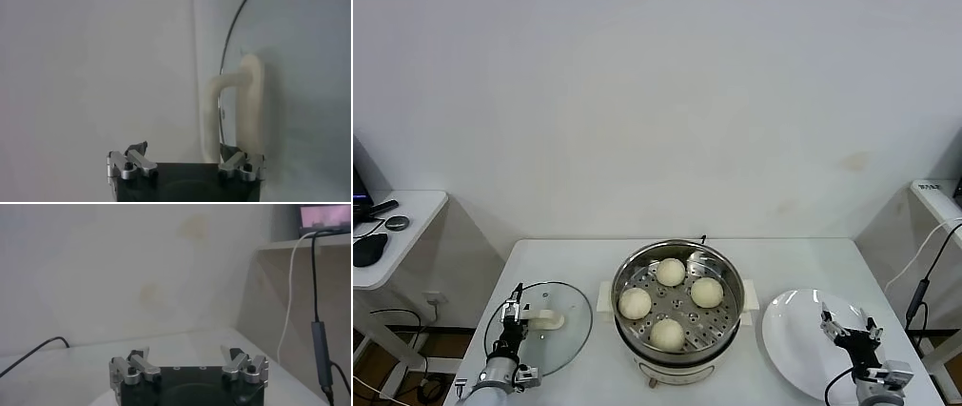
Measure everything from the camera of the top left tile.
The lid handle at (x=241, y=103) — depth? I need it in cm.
20.0 centimeters.
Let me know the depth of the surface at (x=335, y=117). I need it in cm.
11.3 centimeters.
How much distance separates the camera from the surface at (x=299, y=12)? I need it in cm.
13.2 centimeters.
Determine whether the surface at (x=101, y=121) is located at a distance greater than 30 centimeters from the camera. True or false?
True.
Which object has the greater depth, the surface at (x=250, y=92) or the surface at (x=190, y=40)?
The surface at (x=190, y=40).
